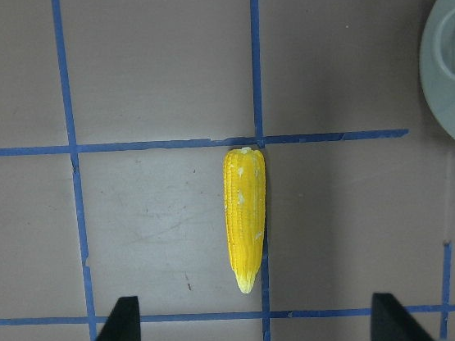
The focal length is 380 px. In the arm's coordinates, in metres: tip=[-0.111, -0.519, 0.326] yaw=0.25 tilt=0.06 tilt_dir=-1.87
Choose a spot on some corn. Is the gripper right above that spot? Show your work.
Corn: at (245, 176)
Spot straight below the gripper: (241, 180)
Error right in the picture ~ 0.005 m
Error up in the picture ~ 0.005 m
Picture right, in the arm's axes = (cos(yaw), sin(yaw)) = (cos(0.25), sin(0.25)) = (0.969, 0.247)
Picture up, in the arm's axes = (-sin(yaw), cos(yaw)) = (-0.247, 0.969)
Move = error right * picture right + error up * picture up = 0.005 * (0.969, 0.247) + 0.005 * (-0.247, 0.969) = (0.004, 0.006) m
Goal = tip + move = (-0.111, -0.519) + (0.004, 0.006) = (-0.107, -0.513) m
Length of the move = sqrt(0.004**2 + 0.006**2) = 0.007 m
Lined up (within 0.02 m)? 0.007 < 0.02, so yes
